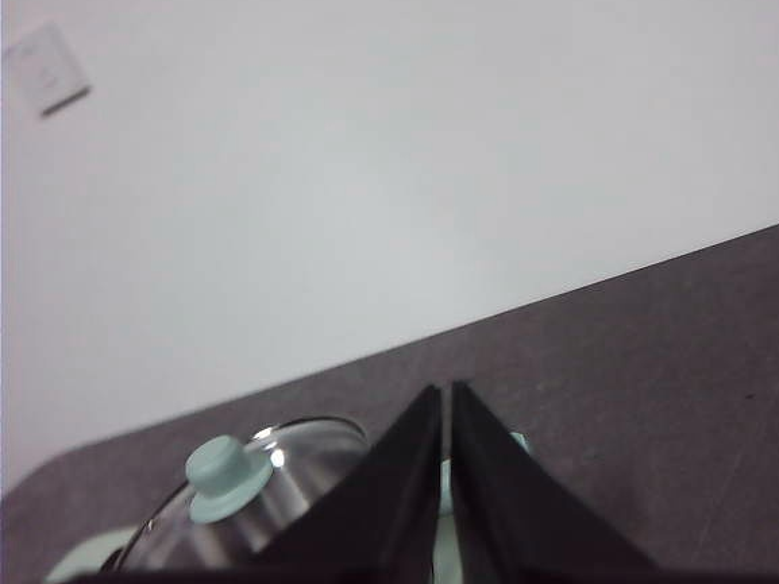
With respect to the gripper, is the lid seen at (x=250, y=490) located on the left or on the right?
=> left
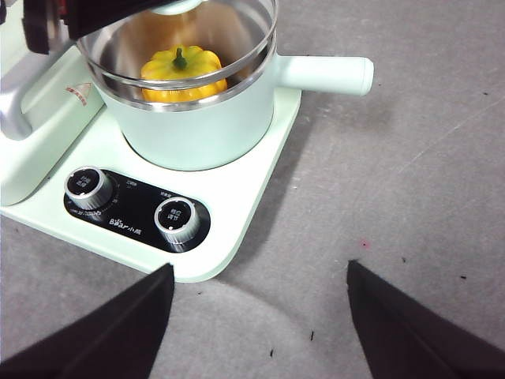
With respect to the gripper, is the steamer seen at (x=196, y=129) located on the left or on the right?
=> left
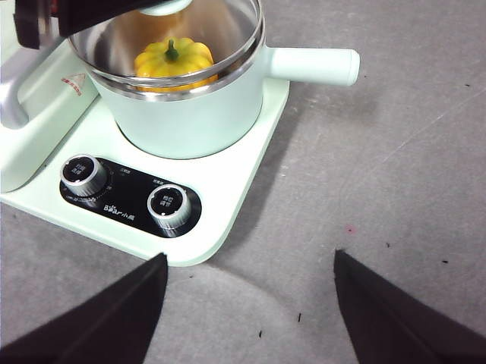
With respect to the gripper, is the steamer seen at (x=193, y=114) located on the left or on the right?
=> left
